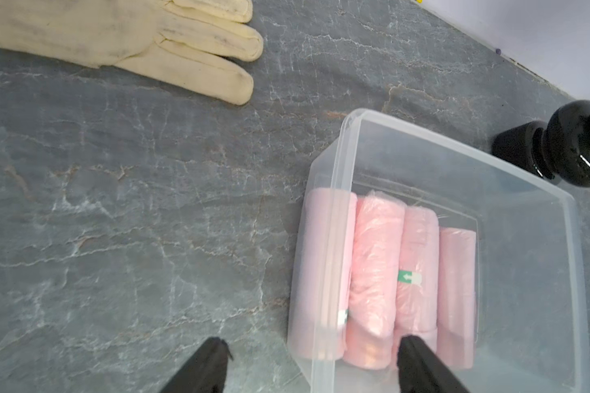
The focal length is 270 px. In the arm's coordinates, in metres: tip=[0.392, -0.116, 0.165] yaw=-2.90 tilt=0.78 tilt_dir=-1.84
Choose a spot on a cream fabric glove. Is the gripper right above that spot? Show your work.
Cream fabric glove: pixel (125, 12)
Going straight down, the gripper lands at: (229, 295)
Gap right in the image ≈ -0.092 m
Gap up in the image ≈ 0.205 m
Image right, in the arm's axes = (cos(yaw), sin(yaw)) = (cos(-2.90), sin(-2.90)) = (-0.971, -0.239)
Image up, in the arm's axes = (-sin(yaw), cos(yaw)) = (0.239, -0.971)
Move = gap right × image right + gap up × image up = -0.092 × (-0.971, -0.239) + 0.205 × (0.239, -0.971) = (0.138, -0.177) m
Goal = tip + move = (0.392, -0.116) + (0.138, -0.177) = (0.530, -0.293) m
Distance to move = √(0.138² + (-0.177)²) = 0.224 m
Lined up (within 0.02 m)? 0.224 ≥ 0.02, so no
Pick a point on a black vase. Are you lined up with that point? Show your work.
Black vase: pixel (562, 148)
Going straight down, the gripper lands at: (229, 295)
Gap right in the image ≈ 0.366 m
Gap up in the image ≈ 0.144 m
Image right, in the arm's axes = (cos(yaw), sin(yaw)) = (cos(-2.90), sin(-2.90)) = (-0.971, -0.239)
Image up, in the arm's axes = (-sin(yaw), cos(yaw)) = (0.239, -0.971)
Move = gap right × image right + gap up × image up = 0.366 × (-0.971, -0.239) + 0.144 × (0.239, -0.971) = (-0.321, -0.227) m
Goal = tip + move = (0.392, -0.116) + (-0.321, -0.227) = (0.071, -0.343) m
Distance to move = √((-0.321)² + (-0.227)²) = 0.393 m
Lined up (within 0.02 m)? 0.393 ≥ 0.02, so no
